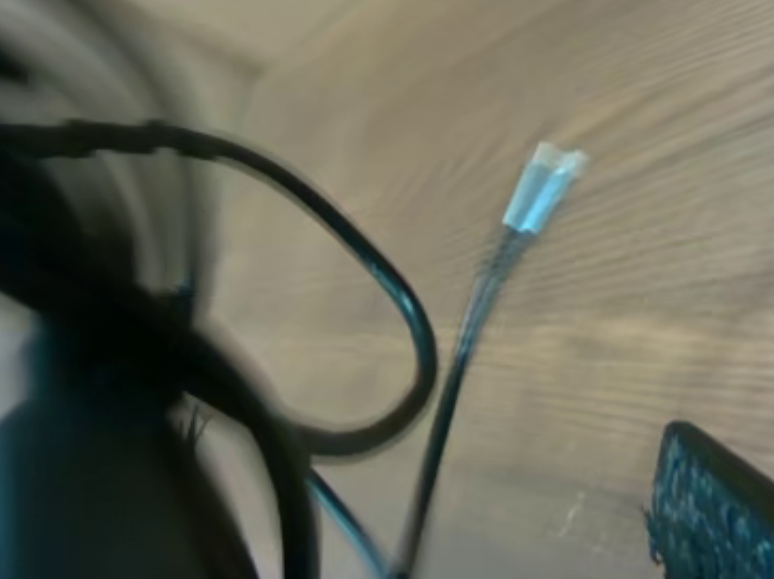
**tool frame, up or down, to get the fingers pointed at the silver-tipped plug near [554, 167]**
down

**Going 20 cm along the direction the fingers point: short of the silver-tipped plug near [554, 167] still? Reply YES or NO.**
YES

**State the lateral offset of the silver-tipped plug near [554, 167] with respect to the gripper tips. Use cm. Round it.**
right 7 cm

